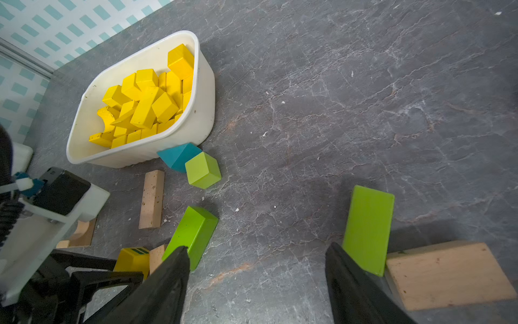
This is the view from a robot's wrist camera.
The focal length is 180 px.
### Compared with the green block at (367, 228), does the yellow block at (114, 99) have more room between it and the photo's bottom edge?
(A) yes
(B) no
A

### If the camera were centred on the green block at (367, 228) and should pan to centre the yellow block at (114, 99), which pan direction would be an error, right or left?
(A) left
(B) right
B

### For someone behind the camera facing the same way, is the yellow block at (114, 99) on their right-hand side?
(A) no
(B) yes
A

